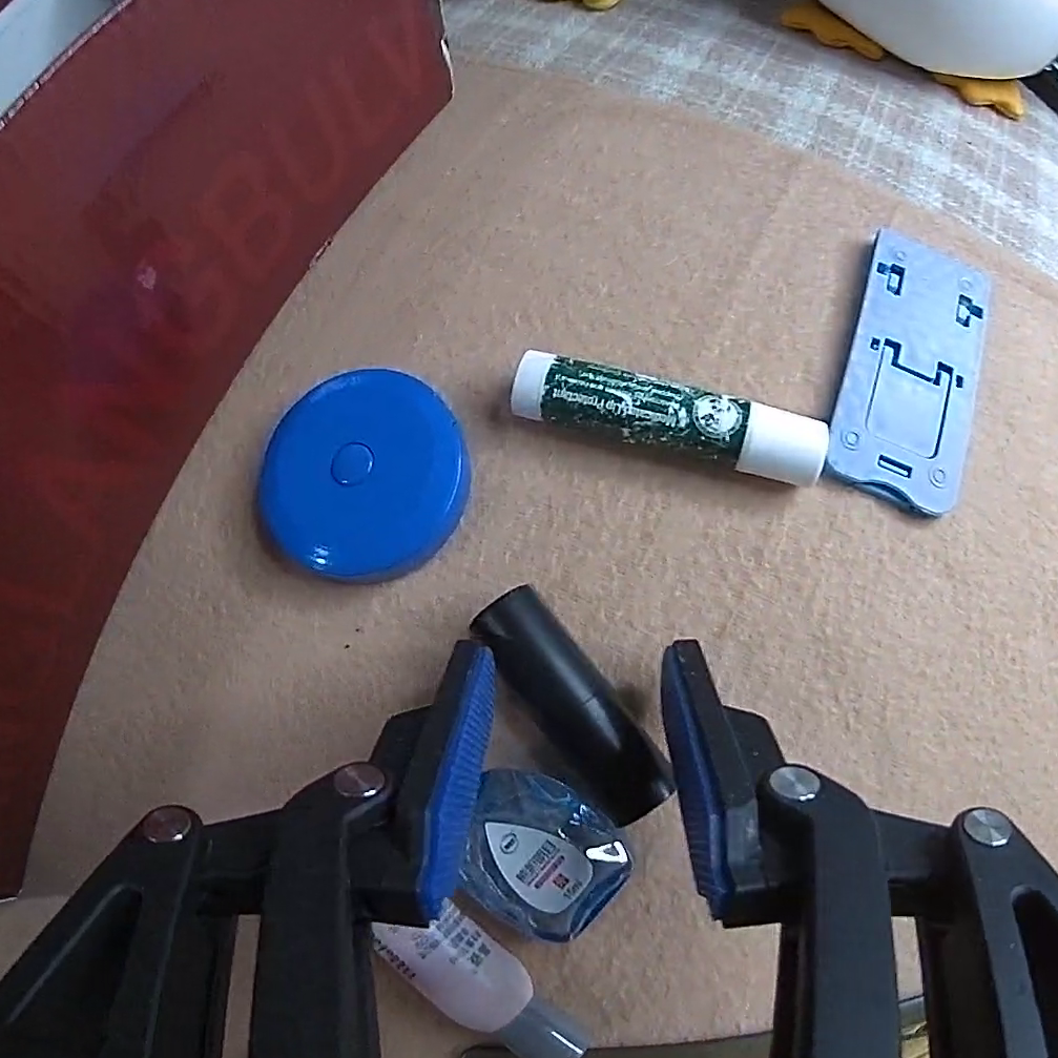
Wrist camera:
Going to the white cap at 784,448 after the green-and-white tube, would the gripper head left or right?
right

Suppose this picture is shown in a mirrored, selfie-style preview. Does the green-and-white tube appear on the left or right side of the round blue disc?
left

Hit the round blue disc from its right side, as seen in the image: would it move toward the picture's middle?
no

To set a sponge in the same half of the image as the white cap at 784,448, should the robot put it in the left or right half?
right

